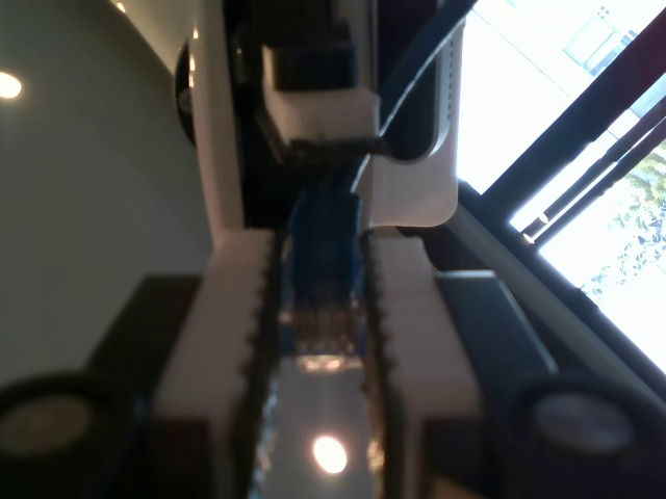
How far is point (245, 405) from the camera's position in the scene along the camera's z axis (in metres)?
0.071

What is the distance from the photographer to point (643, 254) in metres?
2.605

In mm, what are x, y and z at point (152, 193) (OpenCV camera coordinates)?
(-617, -207, 2200)

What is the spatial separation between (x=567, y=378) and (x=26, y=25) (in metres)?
2.539

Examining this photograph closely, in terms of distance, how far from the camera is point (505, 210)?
265.7cm

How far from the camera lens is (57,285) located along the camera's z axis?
195.1 centimetres

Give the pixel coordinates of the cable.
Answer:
(415, 67)

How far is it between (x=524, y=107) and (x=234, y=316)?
2655 millimetres

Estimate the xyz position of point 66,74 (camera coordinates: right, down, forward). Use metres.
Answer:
(-0.928, -0.629, 2.243)

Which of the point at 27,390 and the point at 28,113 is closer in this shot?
the point at 27,390

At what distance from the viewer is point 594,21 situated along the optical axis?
240.2 cm

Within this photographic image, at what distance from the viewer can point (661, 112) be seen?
2406mm

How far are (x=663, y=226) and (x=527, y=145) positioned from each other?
0.625 metres

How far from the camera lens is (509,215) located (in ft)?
8.737

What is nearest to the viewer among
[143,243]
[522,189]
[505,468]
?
[505,468]

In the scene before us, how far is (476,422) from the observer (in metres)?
0.067

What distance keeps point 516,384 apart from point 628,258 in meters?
2.825

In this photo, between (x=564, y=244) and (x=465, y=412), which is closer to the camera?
(x=465, y=412)
